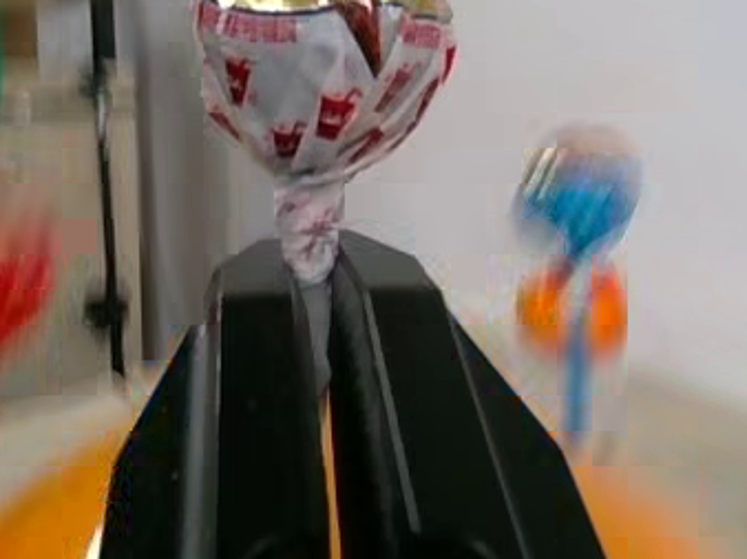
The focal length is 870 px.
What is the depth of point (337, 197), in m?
0.089
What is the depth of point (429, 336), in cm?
7.2
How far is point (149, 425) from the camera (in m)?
0.068
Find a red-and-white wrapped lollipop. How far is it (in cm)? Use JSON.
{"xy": [319, 54], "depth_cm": 8.2}
